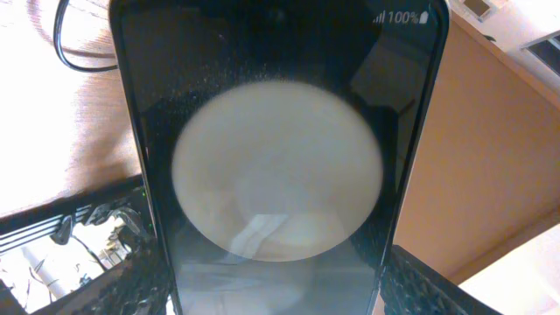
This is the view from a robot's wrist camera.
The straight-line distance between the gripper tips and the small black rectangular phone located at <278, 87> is 57 mm.
